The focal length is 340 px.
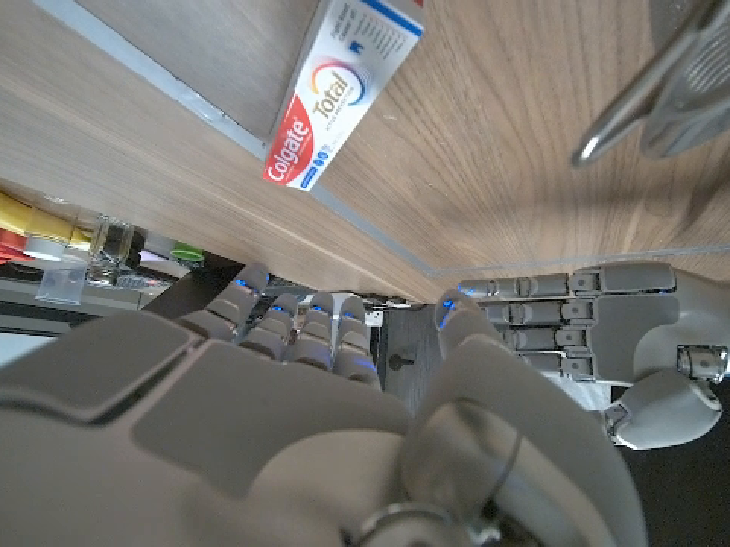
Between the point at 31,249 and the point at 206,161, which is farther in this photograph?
the point at 31,249

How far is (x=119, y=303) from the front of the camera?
1.66m

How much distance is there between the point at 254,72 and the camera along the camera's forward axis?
0.611 feet

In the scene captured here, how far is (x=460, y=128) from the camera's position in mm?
214

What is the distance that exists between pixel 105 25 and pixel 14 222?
0.47 meters

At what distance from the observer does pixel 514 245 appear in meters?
0.39

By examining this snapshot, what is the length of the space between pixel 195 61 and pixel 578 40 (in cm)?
19.0

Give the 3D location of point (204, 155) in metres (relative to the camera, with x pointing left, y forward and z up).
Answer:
(0.123, 0.266, 0.084)

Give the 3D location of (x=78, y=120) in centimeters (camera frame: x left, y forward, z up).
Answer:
(19.6, 23.9, 9.6)

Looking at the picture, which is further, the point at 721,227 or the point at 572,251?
the point at 572,251

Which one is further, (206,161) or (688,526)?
(688,526)

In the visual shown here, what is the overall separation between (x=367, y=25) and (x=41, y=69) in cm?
19.4

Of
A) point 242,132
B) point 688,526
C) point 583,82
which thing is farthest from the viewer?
point 688,526

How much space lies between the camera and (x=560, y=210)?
0.30m

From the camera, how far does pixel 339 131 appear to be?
0.596 feet

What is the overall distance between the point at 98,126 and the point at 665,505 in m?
1.78

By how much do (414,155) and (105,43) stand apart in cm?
18.3

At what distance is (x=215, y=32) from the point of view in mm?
167

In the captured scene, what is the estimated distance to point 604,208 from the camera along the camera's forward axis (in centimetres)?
29.3

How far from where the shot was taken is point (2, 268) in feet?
4.26

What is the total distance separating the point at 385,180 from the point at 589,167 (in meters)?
0.15

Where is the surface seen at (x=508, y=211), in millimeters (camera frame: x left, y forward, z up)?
(-135, 312, 53)

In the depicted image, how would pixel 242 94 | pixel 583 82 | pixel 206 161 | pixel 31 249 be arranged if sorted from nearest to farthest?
pixel 583 82, pixel 242 94, pixel 206 161, pixel 31 249
